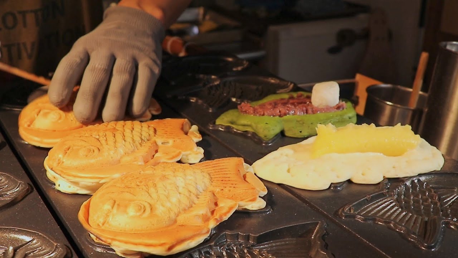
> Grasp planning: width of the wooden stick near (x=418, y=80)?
roughly 1.0 cm
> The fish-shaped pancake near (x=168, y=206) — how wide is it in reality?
roughly 7.3 cm
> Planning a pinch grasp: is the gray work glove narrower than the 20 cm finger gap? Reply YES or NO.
YES
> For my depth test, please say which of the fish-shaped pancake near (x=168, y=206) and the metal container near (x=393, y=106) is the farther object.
the metal container
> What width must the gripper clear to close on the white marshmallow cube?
roughly 2.7 cm
